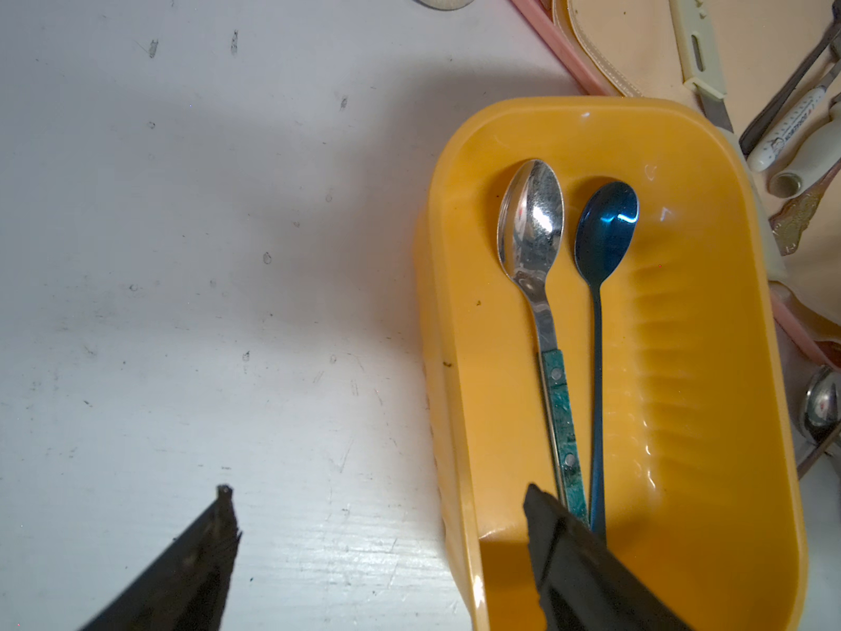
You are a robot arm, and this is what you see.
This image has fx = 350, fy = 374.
Relative to the gripper's fingertips, the spoon near (609,215) is positioned 0.132 meters right, 0.041 meters up and 0.140 meters forward.
